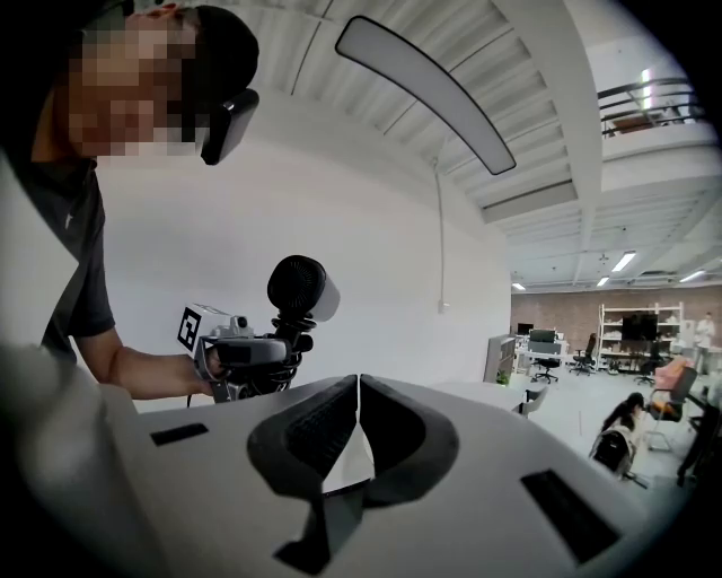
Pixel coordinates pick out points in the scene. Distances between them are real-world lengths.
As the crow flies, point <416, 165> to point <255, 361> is one hundred thirty-six centimetres.
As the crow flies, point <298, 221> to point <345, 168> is thirty-nine centimetres.
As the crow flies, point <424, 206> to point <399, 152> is thirty-nine centimetres.
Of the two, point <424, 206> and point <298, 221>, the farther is point <424, 206>.
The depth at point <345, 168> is seventy-five centimetres.
